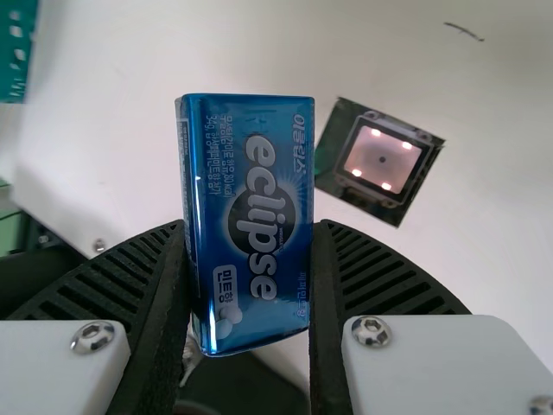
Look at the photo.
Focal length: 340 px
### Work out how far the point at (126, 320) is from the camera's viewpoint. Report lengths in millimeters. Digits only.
72

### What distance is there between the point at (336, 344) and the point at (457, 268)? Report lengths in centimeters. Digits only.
16.8

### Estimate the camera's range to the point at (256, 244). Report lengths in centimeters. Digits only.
9.6

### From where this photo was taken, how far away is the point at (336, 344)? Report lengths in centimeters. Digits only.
6.6

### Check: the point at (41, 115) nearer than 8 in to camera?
no

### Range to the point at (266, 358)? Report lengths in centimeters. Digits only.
26.3

